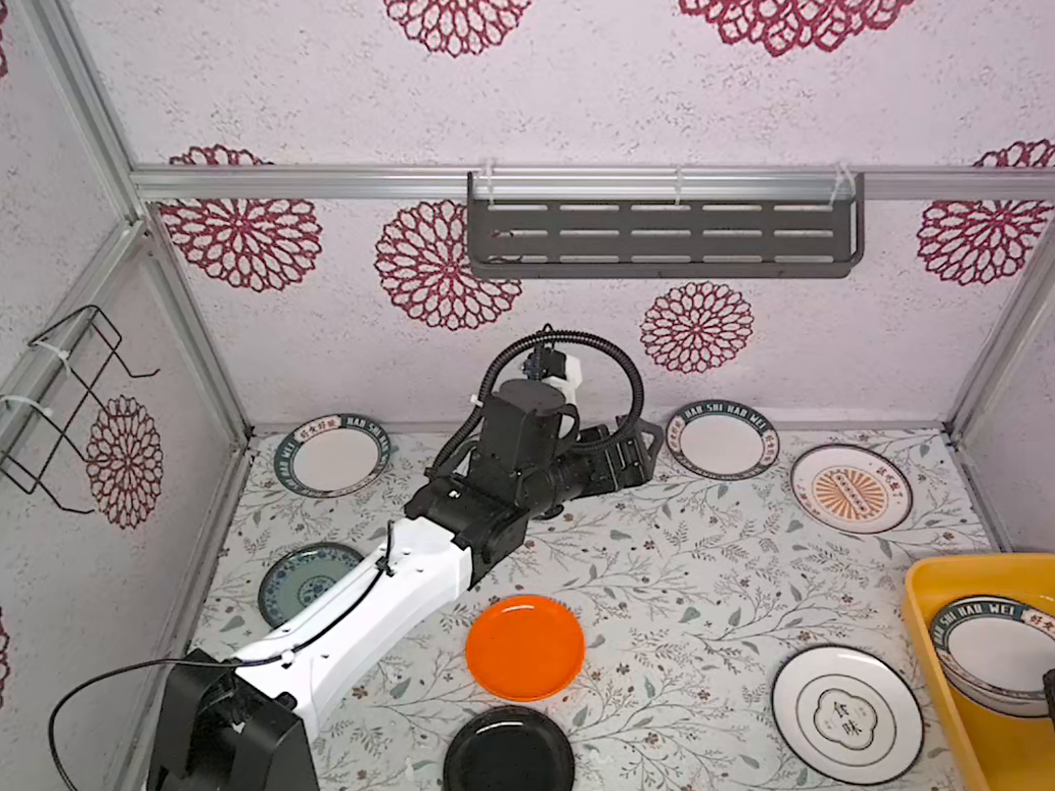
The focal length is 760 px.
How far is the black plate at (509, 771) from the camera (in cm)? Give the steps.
Opposite edges: (443, 771), (575, 771)
Real span: about 15.1 cm
Apparent span = 575 - 443 = 132 px
Depth = focal length * real span / apparent span = 760 * 15.1 / 132 = 86.9 cm
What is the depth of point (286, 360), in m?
1.176
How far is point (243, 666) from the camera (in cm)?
47.2
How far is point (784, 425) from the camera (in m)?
1.253
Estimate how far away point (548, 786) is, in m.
0.863
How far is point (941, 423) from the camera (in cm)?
128.3
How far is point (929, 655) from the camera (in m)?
0.909
